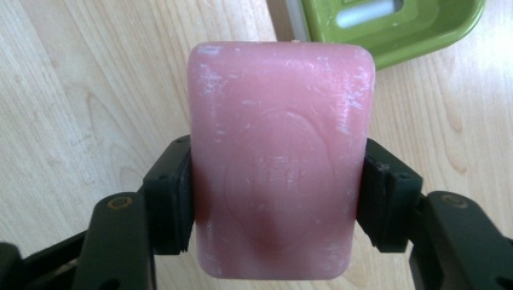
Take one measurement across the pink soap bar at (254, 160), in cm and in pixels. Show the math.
Physical size ≈ 4.5 cm
Opposite edges: (192, 160), (362, 160)
Size in pixels = 362 - 192 = 170 px
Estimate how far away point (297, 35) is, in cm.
14.6
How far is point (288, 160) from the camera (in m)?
0.067
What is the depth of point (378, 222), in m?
0.069
